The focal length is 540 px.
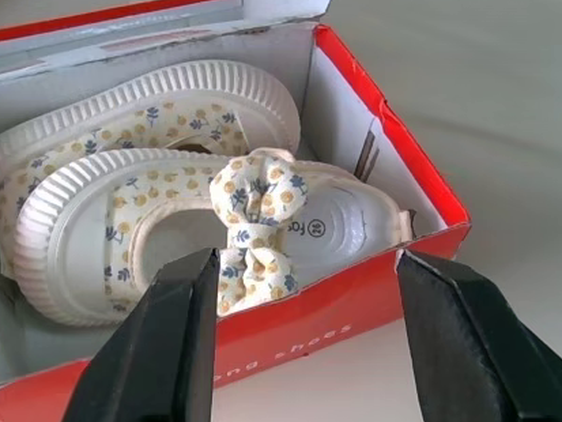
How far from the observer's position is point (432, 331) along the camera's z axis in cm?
8.4

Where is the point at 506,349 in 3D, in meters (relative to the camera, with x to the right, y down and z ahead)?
(0.028, 0.017, 0.067)

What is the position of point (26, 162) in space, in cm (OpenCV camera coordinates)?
(-10.4, -2.0, 21.7)

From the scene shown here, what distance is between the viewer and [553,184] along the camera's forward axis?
0.312 m

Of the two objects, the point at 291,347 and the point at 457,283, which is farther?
the point at 291,347

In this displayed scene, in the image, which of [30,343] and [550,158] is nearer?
[30,343]

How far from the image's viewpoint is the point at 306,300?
0.602 feet

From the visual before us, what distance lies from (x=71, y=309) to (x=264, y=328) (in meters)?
0.078

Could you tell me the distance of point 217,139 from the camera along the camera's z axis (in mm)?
240

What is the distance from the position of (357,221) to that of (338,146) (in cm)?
6.5

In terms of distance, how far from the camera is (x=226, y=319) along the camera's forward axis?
168 mm

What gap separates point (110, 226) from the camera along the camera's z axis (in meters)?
0.200

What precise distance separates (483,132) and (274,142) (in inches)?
5.83

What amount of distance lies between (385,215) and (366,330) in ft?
0.192

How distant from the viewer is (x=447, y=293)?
0.078 m

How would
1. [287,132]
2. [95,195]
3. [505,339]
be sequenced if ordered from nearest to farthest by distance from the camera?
[505,339]
[95,195]
[287,132]

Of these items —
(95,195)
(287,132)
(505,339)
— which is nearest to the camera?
(505,339)

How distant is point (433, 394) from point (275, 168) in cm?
12.1

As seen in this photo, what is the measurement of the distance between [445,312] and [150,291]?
43 millimetres

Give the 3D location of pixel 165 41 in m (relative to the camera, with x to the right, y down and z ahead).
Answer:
(-0.051, -0.074, 0.238)

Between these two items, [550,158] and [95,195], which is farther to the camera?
[550,158]

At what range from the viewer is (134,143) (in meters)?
0.225

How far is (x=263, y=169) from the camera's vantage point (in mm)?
195
